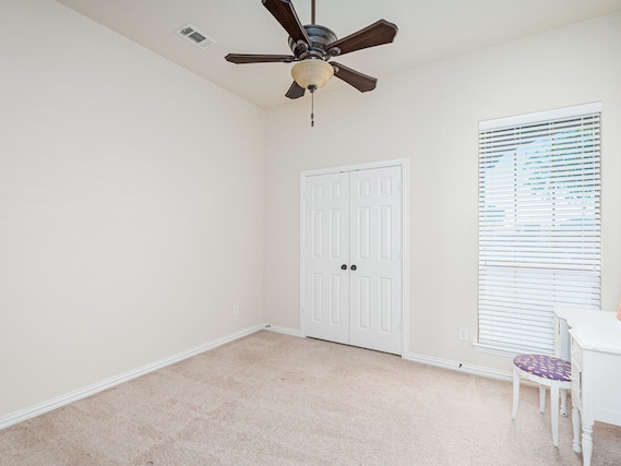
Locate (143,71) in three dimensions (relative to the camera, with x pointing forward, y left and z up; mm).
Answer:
(3064, 1595, 1546)

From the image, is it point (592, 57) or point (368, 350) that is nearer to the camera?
point (592, 57)

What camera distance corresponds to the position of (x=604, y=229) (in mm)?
2464

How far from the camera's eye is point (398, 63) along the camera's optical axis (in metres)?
3.22

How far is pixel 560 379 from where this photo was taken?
1.93m

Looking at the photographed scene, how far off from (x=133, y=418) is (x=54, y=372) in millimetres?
756

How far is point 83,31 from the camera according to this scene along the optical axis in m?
2.63

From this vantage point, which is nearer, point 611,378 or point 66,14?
point 611,378

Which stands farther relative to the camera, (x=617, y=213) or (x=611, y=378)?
(x=617, y=213)

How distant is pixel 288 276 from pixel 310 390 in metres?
1.79

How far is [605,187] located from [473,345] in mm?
1719

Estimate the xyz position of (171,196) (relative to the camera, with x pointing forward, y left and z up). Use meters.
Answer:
(3.34, 1.44, 0.38)

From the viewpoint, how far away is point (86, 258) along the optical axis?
8.74 feet

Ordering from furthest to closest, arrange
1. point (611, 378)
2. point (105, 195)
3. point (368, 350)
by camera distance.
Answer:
1. point (368, 350)
2. point (105, 195)
3. point (611, 378)

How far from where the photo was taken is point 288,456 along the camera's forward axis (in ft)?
6.20

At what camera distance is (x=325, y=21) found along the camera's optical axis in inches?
101

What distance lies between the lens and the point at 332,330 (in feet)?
12.8

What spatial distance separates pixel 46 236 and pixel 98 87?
1.31 m

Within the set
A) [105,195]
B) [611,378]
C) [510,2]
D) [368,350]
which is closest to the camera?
[611,378]

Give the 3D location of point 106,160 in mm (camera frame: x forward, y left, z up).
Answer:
(2796, 1775, 628)

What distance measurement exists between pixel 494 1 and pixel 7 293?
4.10 metres

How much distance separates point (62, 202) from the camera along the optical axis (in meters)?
2.53

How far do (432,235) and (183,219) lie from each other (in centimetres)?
264
